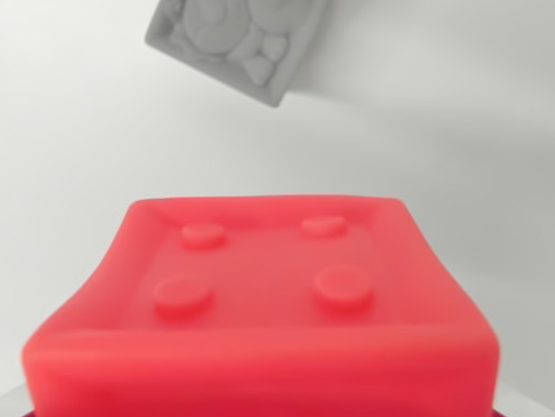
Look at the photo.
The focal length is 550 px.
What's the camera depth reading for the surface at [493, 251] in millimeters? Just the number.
277
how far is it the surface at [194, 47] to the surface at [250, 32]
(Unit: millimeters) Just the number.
21
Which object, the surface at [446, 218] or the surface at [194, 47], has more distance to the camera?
surface at [446, 218]
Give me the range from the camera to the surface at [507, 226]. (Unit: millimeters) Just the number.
273
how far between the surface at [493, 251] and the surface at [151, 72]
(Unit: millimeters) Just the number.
187
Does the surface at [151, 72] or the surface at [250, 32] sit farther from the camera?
surface at [151, 72]
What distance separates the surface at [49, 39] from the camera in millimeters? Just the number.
247
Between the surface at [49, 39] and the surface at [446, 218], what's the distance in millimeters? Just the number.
203
